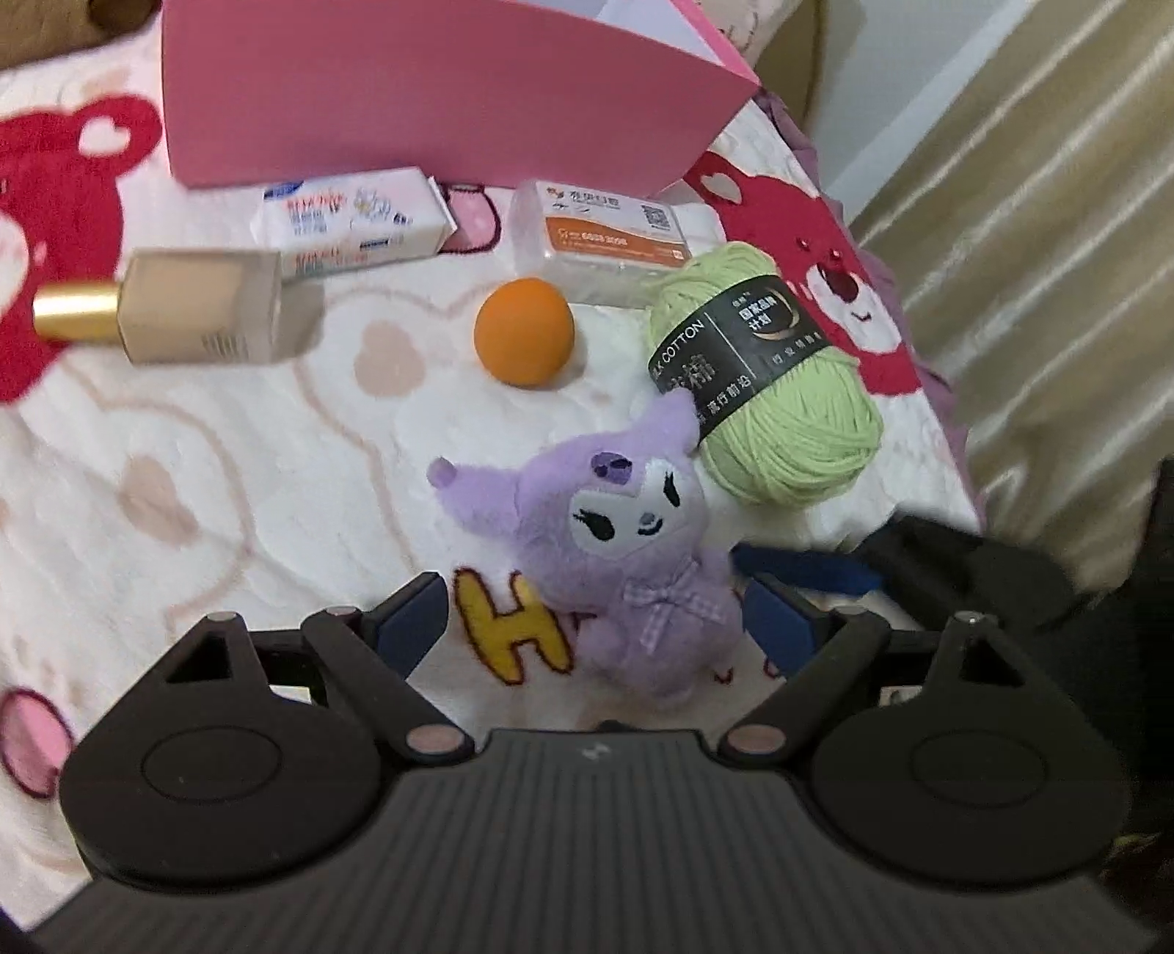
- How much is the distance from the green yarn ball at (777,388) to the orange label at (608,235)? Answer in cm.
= 10.6
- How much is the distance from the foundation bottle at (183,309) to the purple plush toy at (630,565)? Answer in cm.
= 17.1
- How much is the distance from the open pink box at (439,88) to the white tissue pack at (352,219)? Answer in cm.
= 6.4
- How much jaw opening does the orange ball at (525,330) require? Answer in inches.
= 1.5
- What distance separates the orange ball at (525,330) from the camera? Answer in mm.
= 195
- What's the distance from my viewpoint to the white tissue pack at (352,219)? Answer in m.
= 0.190
